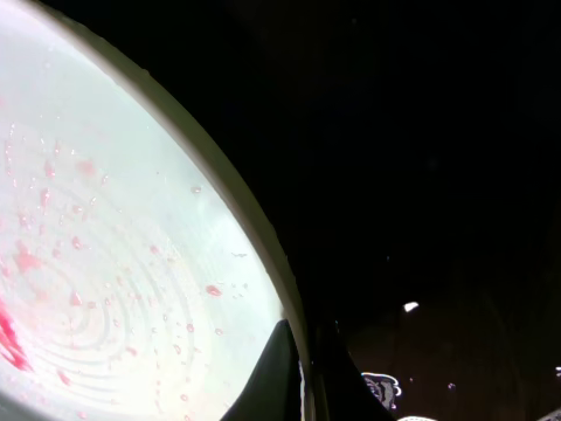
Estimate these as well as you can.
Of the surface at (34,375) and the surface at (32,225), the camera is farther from the surface at (34,375).
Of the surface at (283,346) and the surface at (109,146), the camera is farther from the surface at (109,146).
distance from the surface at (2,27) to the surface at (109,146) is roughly 0.039 metres
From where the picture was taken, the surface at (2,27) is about 0.099 metres away.
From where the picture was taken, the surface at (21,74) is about 0.104 metres away.
